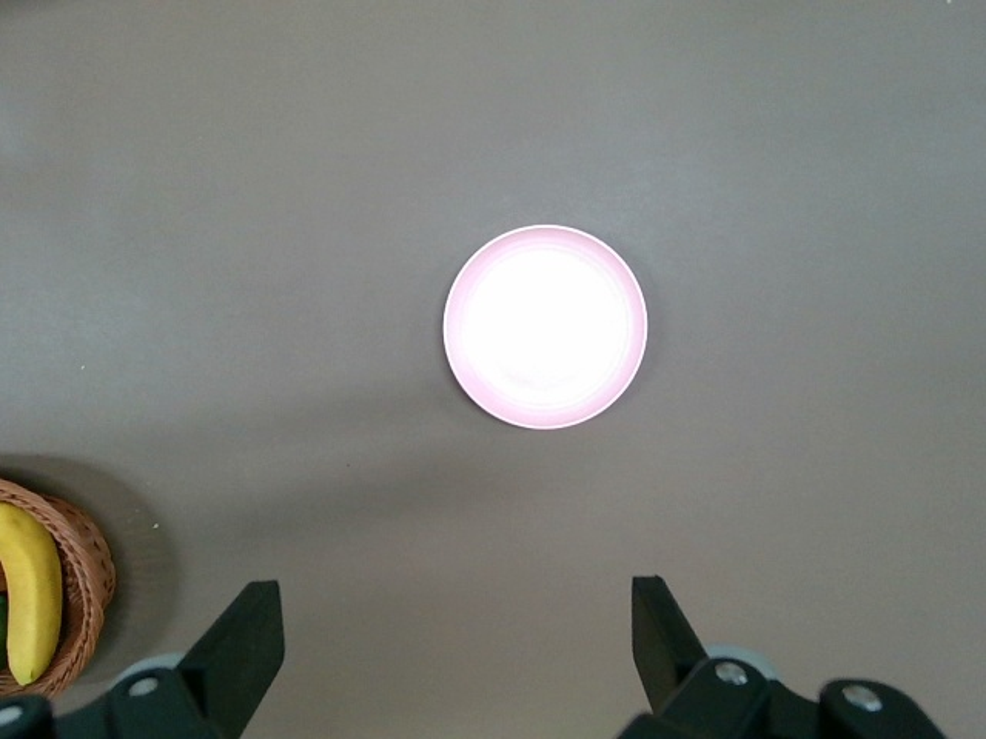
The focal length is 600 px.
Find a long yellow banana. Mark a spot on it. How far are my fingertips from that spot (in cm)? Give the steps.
Where the fingertips would meet: at (457, 588), depth ≈ 16.4 cm
Long yellow banana: at (28, 555), depth ≈ 56.7 cm
Forward = object depth − fingertip depth = 56.7 − 16.4 = 40.3 cm
Right of the fingertips ≈ -43.9 cm
Down from the fingertips ≈ 11.6 cm
Straight-line distance = √(forward² + right² + down²) = √(40.3² + (-43.9)² + 11.6²) = 60.7 cm
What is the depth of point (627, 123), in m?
0.58
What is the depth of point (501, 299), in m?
0.59
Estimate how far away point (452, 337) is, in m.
0.58
